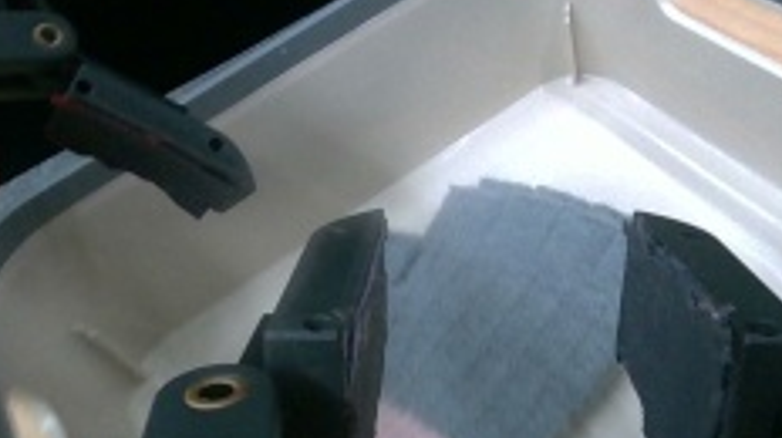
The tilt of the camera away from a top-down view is 42 degrees.
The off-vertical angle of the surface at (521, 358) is 83 degrees.
